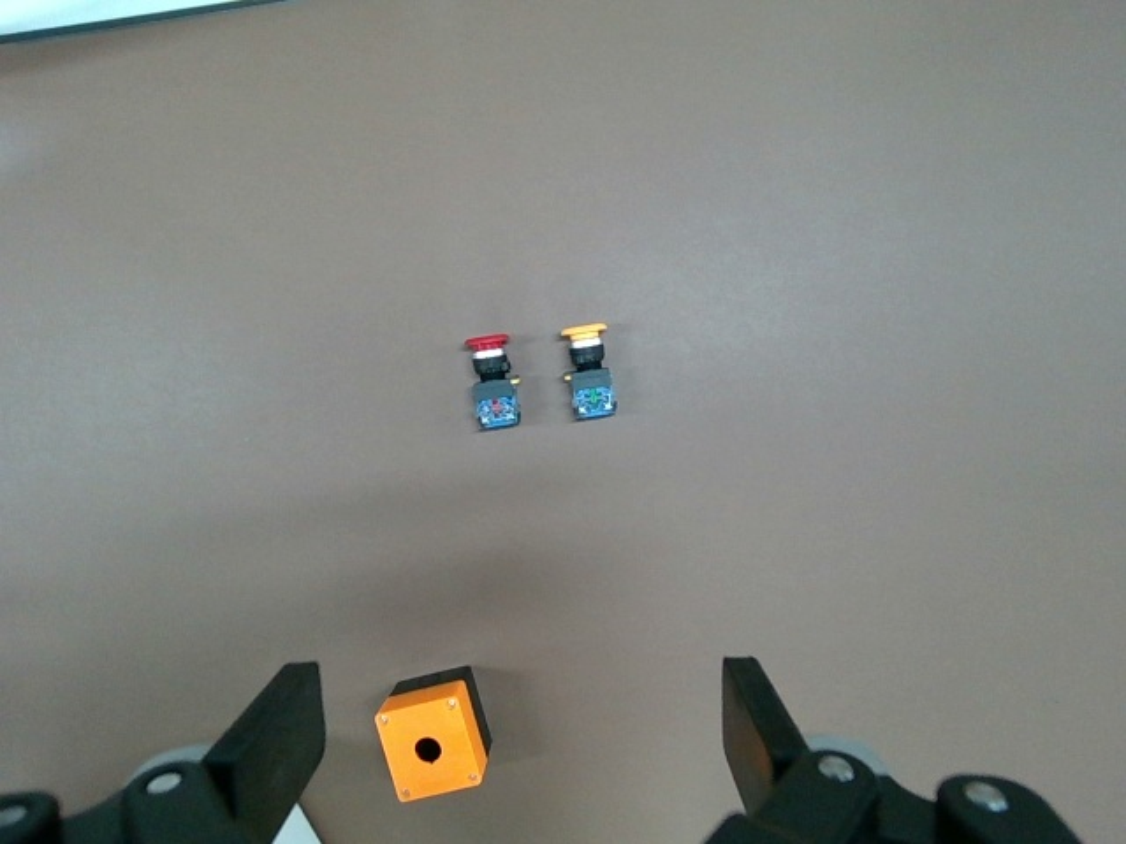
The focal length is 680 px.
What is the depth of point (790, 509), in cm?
59.0
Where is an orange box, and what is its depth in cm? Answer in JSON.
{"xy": [431, 728], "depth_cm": 55.1}
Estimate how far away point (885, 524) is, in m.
0.588
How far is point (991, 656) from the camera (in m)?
0.592
